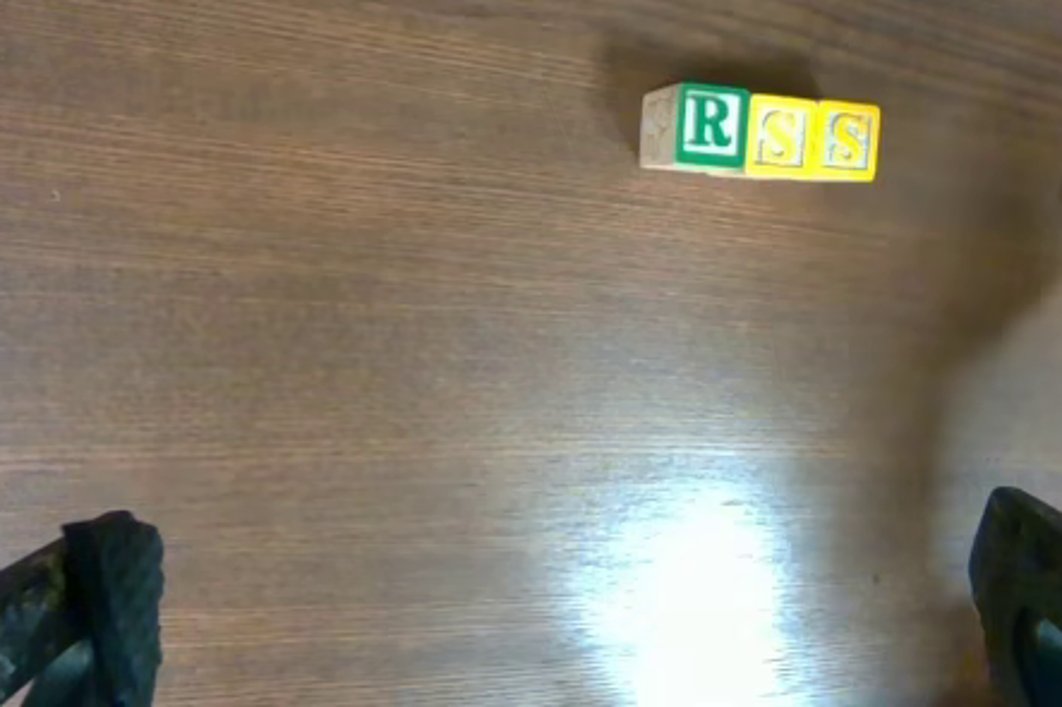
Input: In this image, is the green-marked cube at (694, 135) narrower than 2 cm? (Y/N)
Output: N
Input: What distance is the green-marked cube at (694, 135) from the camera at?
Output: ~28.8 cm
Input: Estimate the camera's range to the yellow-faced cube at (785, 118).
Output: ~29.9 cm
